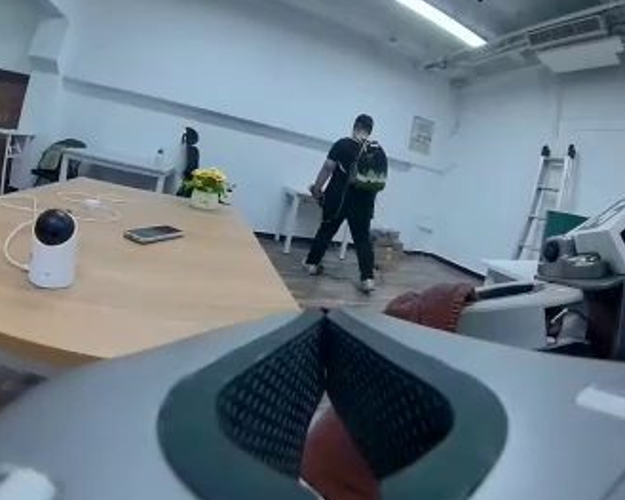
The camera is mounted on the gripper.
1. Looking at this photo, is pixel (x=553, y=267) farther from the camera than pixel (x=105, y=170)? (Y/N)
N
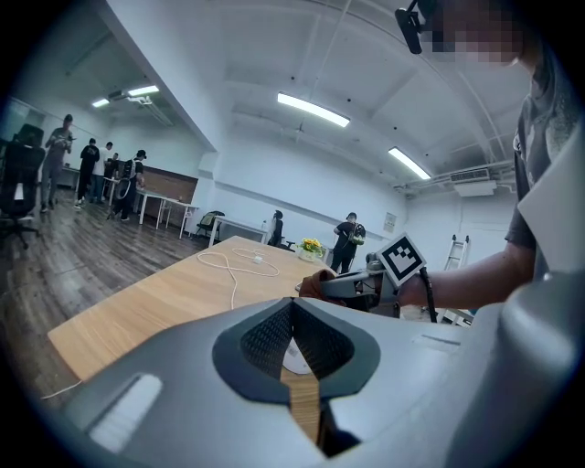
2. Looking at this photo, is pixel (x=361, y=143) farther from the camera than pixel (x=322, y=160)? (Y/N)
N
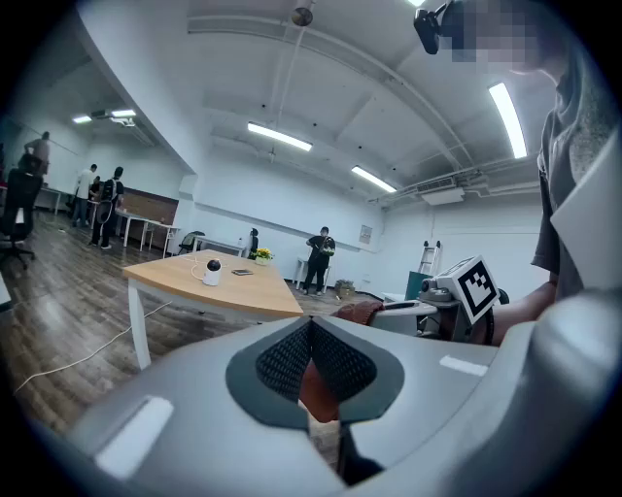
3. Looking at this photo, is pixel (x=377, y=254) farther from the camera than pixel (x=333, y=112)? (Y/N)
Y
